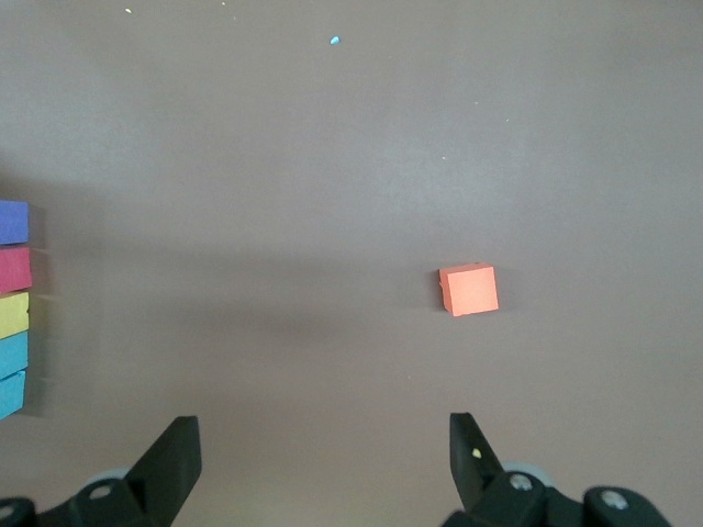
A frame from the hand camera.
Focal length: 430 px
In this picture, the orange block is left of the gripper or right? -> Right, judging by the image.
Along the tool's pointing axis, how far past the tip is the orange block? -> Around 399mm to go.
